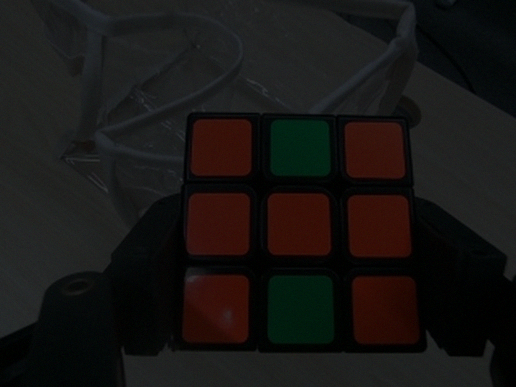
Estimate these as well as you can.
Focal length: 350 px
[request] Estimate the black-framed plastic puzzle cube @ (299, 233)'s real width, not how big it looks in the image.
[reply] Around 2.2 inches
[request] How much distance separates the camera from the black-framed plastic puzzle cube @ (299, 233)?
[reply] Around 3.2 inches
